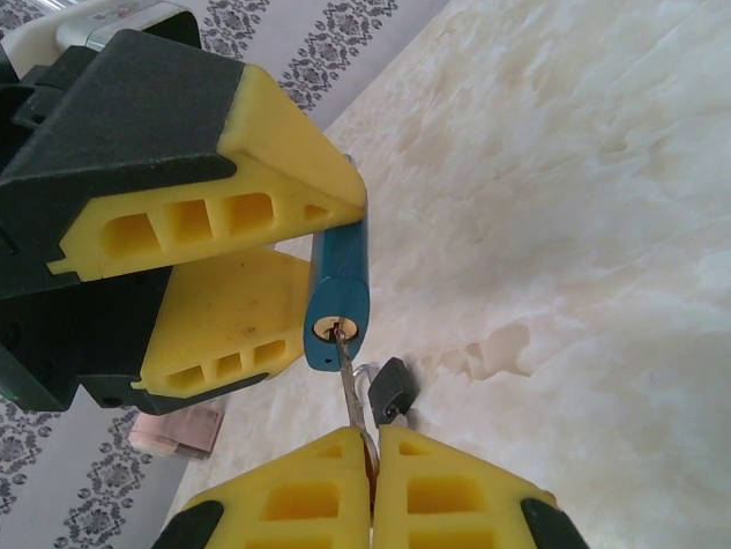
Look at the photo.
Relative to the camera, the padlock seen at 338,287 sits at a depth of 9.8 centimeters.
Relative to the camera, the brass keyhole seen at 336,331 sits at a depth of 10.8 centimeters.
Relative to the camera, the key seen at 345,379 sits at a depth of 10.5 centimeters.
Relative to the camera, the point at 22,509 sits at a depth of 55.5 centimeters.
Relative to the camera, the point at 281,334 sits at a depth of 12.9 centimeters.
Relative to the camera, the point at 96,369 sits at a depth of 11.9 centimeters.
